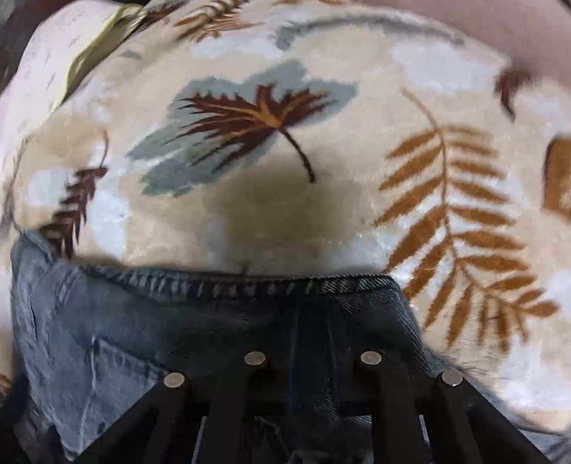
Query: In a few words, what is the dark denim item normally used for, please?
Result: Wearing as clothing
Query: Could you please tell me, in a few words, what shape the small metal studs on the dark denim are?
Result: Small and round
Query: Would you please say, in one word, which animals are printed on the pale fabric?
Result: Leaves
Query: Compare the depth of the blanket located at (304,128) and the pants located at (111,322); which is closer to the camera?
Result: The pants
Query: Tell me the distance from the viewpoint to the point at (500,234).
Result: ~12.4 cm
